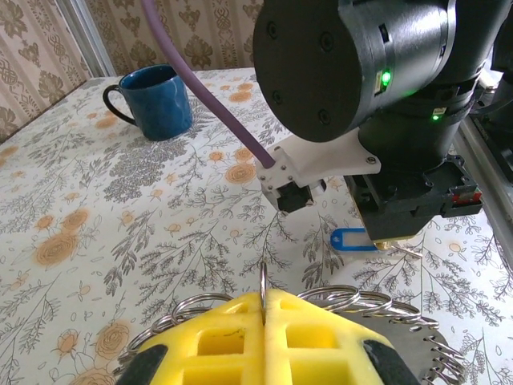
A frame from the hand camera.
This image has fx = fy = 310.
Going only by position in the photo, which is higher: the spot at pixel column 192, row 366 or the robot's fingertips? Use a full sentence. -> The robot's fingertips are higher in the photo.
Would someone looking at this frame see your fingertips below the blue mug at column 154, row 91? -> Yes.
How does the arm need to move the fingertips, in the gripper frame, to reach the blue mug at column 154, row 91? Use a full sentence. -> The three-part move needed to put the fingertips on the blue mug at column 154, row 91 is 5.6 inches to the left, 0.5 inches up and 14.2 inches forward.
